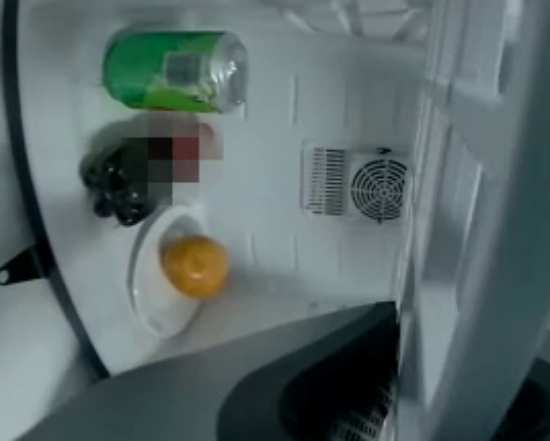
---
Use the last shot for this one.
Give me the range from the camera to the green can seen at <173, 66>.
About 21.6 cm.
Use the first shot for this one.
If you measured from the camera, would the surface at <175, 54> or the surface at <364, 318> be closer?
The surface at <364, 318>.
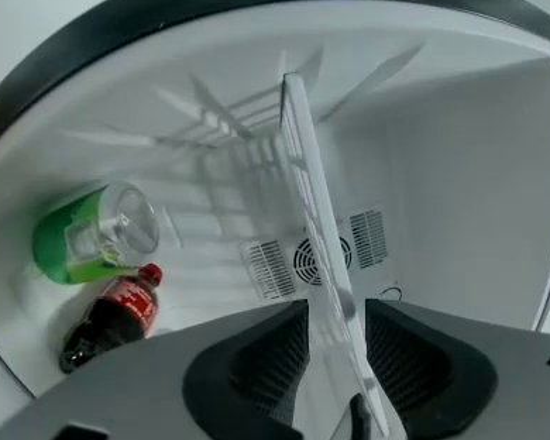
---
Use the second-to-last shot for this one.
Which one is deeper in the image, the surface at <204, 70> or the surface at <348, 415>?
The surface at <204, 70>.
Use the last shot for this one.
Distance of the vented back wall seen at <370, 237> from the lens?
About 27.3 cm.
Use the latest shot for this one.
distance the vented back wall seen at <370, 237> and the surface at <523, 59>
About 25.7 cm.
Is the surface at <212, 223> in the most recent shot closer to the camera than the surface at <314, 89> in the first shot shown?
No.
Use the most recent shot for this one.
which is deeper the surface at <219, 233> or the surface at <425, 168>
The surface at <219, 233>.
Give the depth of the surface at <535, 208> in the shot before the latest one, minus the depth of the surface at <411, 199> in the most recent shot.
-20.1 cm.
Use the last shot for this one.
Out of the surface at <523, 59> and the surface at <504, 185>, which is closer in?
The surface at <523, 59>.
